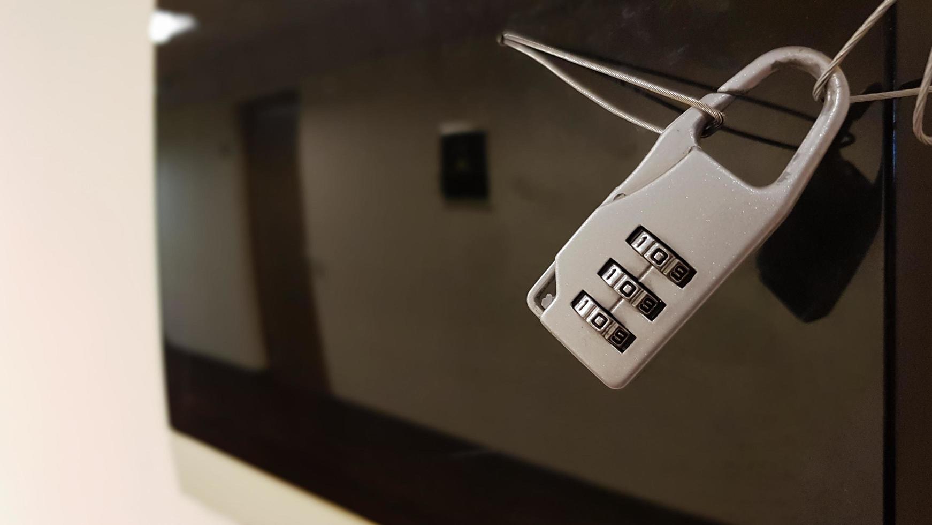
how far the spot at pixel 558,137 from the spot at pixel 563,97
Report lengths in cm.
0.9 centimeters
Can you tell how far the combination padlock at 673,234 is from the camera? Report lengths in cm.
10.7 centimeters
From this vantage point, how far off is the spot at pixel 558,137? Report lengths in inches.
5.4 inches
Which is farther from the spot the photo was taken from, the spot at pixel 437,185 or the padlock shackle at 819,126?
the spot at pixel 437,185
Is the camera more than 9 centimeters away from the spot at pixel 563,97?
yes
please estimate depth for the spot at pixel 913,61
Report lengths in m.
0.104 meters
